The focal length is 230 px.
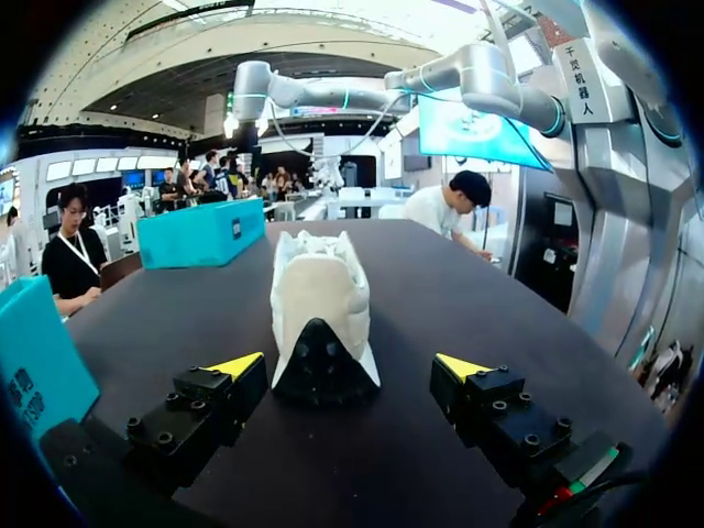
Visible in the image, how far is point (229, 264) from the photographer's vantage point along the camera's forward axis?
508 millimetres

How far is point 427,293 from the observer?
36.9 cm

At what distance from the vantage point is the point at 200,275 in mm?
439

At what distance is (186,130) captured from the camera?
461.8 centimetres

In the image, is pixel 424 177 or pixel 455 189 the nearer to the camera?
pixel 455 189

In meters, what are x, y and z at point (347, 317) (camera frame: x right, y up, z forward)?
(-0.002, -0.031, 0.151)

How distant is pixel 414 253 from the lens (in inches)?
22.76

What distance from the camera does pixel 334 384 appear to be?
15.7 centimetres

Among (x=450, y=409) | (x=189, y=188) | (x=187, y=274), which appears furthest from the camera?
(x=189, y=188)

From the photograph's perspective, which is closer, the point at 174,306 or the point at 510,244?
the point at 174,306

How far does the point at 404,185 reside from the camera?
6643 mm

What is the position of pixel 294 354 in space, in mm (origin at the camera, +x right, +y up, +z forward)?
(-37, -56, 143)

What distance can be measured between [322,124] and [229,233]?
7.644 meters

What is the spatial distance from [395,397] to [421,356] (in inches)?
2.50

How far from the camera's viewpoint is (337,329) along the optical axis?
14.7cm

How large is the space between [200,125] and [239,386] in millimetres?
7280

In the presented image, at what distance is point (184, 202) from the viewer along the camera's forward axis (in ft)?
8.251

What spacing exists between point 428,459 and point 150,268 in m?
0.726

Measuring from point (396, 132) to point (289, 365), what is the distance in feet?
24.552

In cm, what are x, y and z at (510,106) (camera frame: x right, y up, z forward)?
(35.2, 35.7, 32.1)

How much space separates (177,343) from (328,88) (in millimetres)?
769

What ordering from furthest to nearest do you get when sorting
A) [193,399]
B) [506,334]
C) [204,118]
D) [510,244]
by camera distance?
1. [204,118]
2. [510,244]
3. [506,334]
4. [193,399]

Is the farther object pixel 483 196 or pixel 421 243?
pixel 483 196
